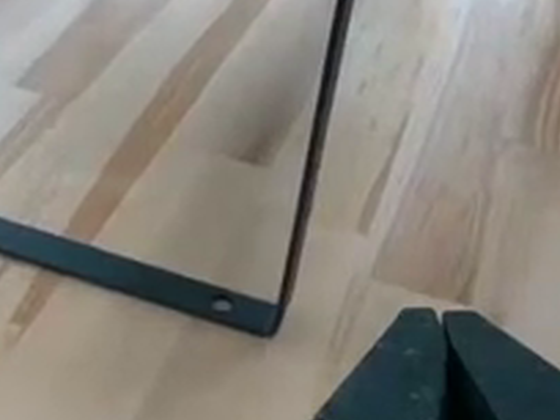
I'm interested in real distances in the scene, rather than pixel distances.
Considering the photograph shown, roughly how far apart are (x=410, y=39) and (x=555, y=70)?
8.0cm

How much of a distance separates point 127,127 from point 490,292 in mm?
162

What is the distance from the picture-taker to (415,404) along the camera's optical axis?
0.078 metres

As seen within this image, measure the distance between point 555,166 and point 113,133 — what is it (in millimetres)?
195

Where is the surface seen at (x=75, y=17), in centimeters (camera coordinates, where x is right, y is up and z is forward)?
(-9.7, 9.2, 43.6)

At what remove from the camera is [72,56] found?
410 mm

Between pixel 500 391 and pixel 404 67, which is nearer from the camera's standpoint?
pixel 500 391

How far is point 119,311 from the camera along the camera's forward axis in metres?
0.296

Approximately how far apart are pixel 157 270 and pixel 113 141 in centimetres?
7.7

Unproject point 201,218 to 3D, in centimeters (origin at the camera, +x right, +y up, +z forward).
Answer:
(-2.8, -0.3, 33.7)

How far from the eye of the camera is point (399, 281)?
32.4cm

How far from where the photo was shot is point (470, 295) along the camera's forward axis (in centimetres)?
32.4

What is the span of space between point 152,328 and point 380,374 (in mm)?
215

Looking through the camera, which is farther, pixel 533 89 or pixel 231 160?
pixel 533 89

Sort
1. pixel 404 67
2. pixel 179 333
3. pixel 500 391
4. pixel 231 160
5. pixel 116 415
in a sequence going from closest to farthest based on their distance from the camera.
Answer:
pixel 500 391
pixel 116 415
pixel 179 333
pixel 231 160
pixel 404 67

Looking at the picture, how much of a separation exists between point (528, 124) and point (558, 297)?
0.118 metres

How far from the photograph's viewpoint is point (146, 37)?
1.420ft

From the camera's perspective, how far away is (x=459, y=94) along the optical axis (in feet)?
1.424

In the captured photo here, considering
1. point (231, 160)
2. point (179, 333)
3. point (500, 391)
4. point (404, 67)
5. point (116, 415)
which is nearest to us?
point (500, 391)

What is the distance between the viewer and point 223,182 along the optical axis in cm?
35.5

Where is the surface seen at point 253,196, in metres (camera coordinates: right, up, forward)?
(-0.009, 0.005, 0.351)

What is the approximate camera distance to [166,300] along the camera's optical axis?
300mm

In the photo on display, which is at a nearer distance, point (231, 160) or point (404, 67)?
point (231, 160)
